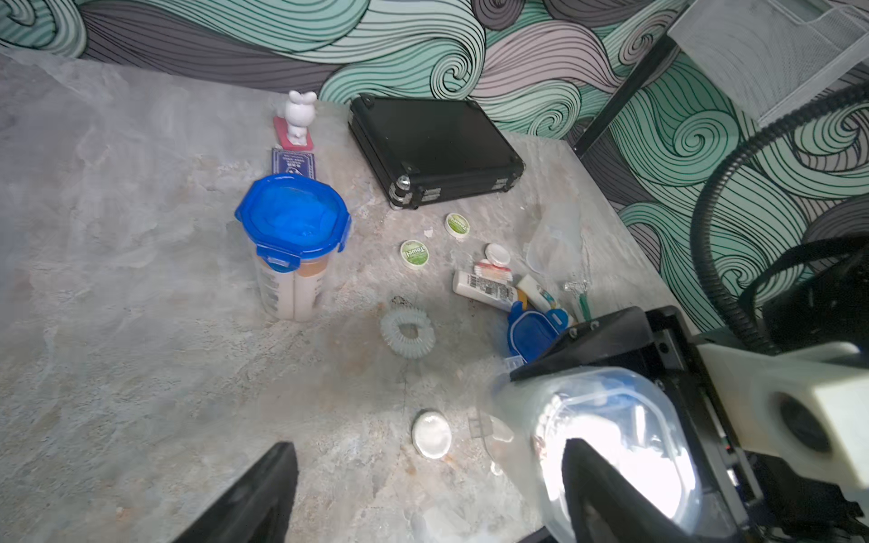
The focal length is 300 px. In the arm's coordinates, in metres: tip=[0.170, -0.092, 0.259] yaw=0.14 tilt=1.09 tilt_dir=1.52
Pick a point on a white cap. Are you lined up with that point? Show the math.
White cap: pixel (431, 433)
Spot straight below the gripper: (336, 480)
Offset right in the picture ≈ 0.097 m
Offset up in the picture ≈ 0.044 m
Picture right, in the arm's axes = (cos(yaw), sin(yaw)) = (cos(0.14), sin(0.14)) = (0.990, 0.140)
Picture up, in the arm's axes = (-sin(yaw), cos(yaw)) = (-0.140, 0.990)
Move = offset right × picture right + offset up × picture up = 0.097 × (0.990, 0.140) + 0.044 × (-0.140, 0.990) = (0.090, 0.057) m
New position = tip + move = (0.170, -0.092) + (0.090, 0.057) = (0.260, -0.035) m
Distance to move = √(0.090² + 0.057²) = 0.107 m
Lined up (within 0.02 m)? 0.107 ≥ 0.02, so no
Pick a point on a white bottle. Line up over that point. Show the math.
White bottle: pixel (484, 287)
Spot straight below the gripper: (336, 480)
Offset right in the picture ≈ 0.176 m
Offset up in the picture ≈ 0.229 m
Picture right, in the arm's axes = (cos(yaw), sin(yaw)) = (cos(0.14), sin(0.14)) = (0.990, 0.140)
Picture up, in the arm's axes = (-sin(yaw), cos(yaw)) = (-0.140, 0.990)
Move = offset right × picture right + offset up × picture up = 0.176 × (0.990, 0.140) + 0.229 × (-0.140, 0.990) = (0.142, 0.251) m
New position = tip + move = (0.170, -0.092) + (0.142, 0.251) = (0.312, 0.159) m
Distance to move = √(0.142² + 0.251²) = 0.288 m
Lined up before the move (within 0.02 m)? 0.288 ≥ 0.02, so no
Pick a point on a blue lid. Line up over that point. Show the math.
Blue lid: pixel (532, 329)
Spot straight below the gripper: (336, 480)
Offset right in the picture ≈ 0.245 m
Offset up in the picture ≈ 0.176 m
Picture right, in the arm's axes = (cos(yaw), sin(yaw)) = (cos(0.14), sin(0.14)) = (0.990, 0.140)
Picture up, in the arm's axes = (-sin(yaw), cos(yaw)) = (-0.140, 0.990)
Move = offset right × picture right + offset up × picture up = 0.245 × (0.990, 0.140) + 0.176 × (-0.140, 0.990) = (0.218, 0.209) m
New position = tip + move = (0.170, -0.092) + (0.218, 0.209) = (0.388, 0.117) m
Distance to move = √(0.218² + 0.209²) = 0.302 m
Lined up before the move (within 0.02 m)? 0.302 ≥ 0.02, so no
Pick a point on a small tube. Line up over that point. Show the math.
Small tube: pixel (537, 294)
Spot straight below the gripper: (336, 480)
Offset right in the picture ≈ 0.271 m
Offset up in the picture ≈ 0.238 m
Picture right, in the arm's axes = (cos(yaw), sin(yaw)) = (cos(0.14), sin(0.14)) = (0.990, 0.140)
Picture up, in the arm's axes = (-sin(yaw), cos(yaw)) = (-0.140, 0.990)
Move = offset right × picture right + offset up × picture up = 0.271 × (0.990, 0.140) + 0.238 × (-0.140, 0.990) = (0.235, 0.274) m
New position = tip + move = (0.170, -0.092) + (0.235, 0.274) = (0.405, 0.182) m
Distance to move = √(0.235² + 0.274²) = 0.361 m
Lined up before the move (within 0.02 m)? 0.361 ≥ 0.02, so no
